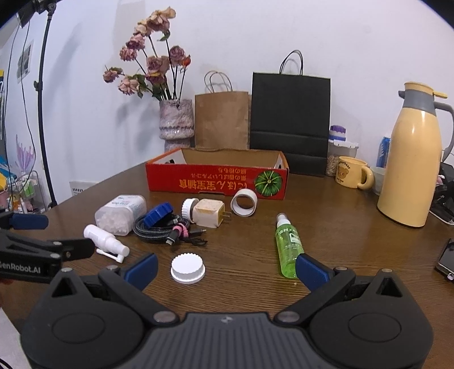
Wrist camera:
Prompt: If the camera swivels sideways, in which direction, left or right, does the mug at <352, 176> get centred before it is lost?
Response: right

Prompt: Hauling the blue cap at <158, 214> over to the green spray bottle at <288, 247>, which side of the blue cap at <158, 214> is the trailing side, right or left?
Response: left

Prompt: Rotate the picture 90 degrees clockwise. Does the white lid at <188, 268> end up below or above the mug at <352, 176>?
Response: above

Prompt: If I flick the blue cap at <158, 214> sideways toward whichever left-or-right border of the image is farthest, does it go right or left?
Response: right

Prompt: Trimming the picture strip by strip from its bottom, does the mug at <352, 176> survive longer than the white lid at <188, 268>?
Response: yes

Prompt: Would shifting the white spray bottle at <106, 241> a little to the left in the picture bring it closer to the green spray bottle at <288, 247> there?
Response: no

